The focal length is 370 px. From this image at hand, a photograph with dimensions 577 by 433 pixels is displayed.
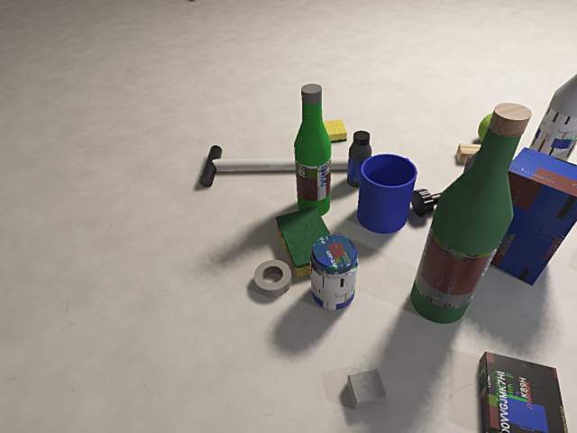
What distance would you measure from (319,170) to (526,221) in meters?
0.30

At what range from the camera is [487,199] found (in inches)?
14.53

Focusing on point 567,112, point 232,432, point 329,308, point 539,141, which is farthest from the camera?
point 539,141

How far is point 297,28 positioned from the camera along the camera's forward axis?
137.7cm

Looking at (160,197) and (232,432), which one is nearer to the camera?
(232,432)

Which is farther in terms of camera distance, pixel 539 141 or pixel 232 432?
pixel 539 141

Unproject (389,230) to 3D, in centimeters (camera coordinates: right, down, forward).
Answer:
(17.0, 2.4, 62.9)

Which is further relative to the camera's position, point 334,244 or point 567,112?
point 567,112

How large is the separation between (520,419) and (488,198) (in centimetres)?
24.4

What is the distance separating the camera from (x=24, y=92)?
44.46 inches

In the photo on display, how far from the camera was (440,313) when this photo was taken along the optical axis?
1.628 feet

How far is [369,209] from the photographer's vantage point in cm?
61.3

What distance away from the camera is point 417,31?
1284 millimetres

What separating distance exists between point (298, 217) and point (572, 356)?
41.7cm

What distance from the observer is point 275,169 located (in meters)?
0.77

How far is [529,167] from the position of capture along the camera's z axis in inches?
18.81

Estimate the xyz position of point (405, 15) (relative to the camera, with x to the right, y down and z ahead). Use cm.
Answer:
(43.9, -75.5, 140.2)

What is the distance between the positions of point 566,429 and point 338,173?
518 mm

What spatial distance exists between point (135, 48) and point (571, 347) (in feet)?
4.82

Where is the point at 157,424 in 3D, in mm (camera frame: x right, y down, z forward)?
(-156, 248, 444)

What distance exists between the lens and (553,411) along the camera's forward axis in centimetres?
40.3

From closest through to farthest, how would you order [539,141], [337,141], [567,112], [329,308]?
[329,308] → [567,112] → [539,141] → [337,141]

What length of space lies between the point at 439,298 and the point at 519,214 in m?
0.16
